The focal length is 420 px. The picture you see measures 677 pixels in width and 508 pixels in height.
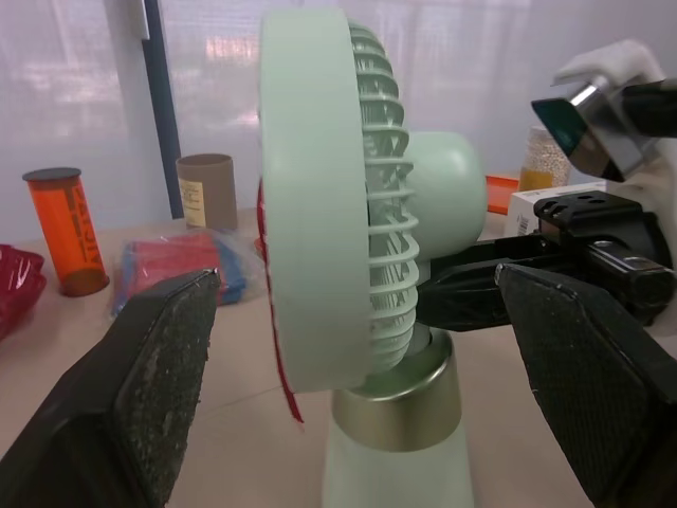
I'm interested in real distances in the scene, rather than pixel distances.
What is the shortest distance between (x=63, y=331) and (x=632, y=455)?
1.479ft

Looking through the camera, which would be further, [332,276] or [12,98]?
[12,98]

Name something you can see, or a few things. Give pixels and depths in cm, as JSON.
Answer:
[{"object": "fan", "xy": [327, 211], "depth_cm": 9.6}]

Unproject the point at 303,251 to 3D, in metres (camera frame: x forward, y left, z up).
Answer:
(0.096, 0.009, 0.001)

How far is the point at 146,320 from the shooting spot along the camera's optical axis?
0.222ft

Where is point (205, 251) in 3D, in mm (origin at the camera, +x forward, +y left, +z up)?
(463, 151, 3)

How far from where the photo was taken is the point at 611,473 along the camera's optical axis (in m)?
0.065

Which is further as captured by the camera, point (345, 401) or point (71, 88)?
point (71, 88)

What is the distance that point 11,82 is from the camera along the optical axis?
631mm

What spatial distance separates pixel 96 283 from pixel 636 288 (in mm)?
478

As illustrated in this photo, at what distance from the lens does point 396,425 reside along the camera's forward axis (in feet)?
0.559

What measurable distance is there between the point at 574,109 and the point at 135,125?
75.7cm

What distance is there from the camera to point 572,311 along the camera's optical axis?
2.85 inches

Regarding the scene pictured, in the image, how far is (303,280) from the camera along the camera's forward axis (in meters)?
0.098

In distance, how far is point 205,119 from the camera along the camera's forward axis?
0.773 m

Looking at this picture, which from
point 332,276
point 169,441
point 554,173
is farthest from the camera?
point 554,173

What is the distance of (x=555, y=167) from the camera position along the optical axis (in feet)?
1.863

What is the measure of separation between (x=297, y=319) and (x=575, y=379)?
5.9 cm
